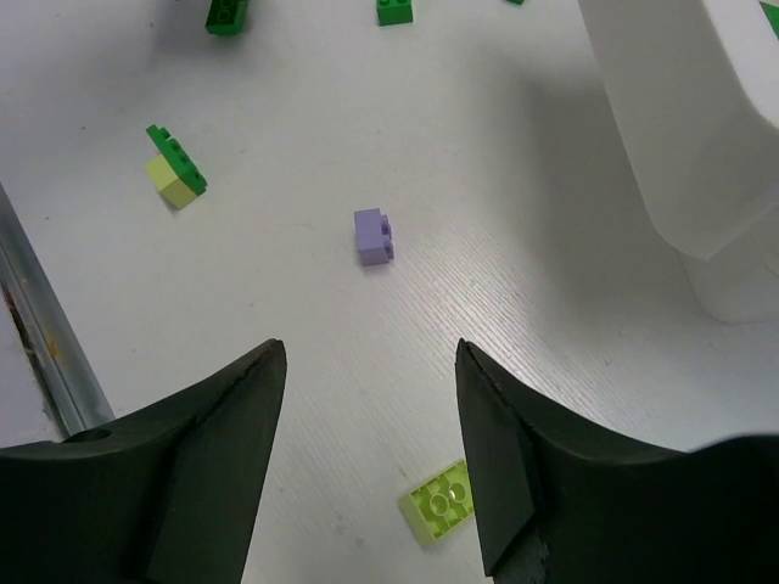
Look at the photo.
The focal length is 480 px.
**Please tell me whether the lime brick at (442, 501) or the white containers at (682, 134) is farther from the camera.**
the lime brick

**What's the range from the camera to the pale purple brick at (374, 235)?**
34.4 centimetres

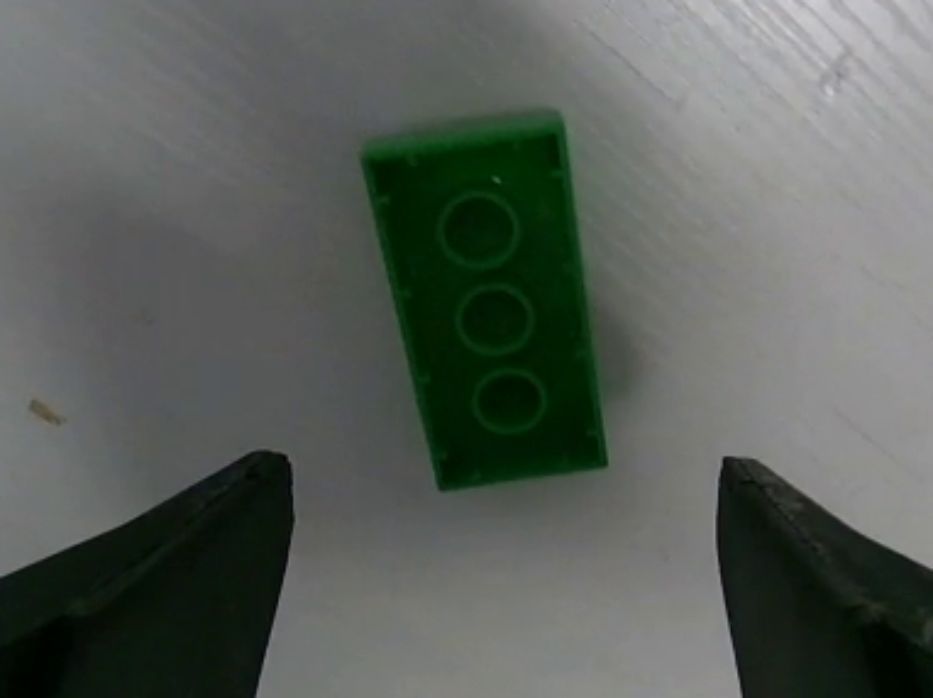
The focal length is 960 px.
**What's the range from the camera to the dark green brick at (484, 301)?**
16.0 centimetres

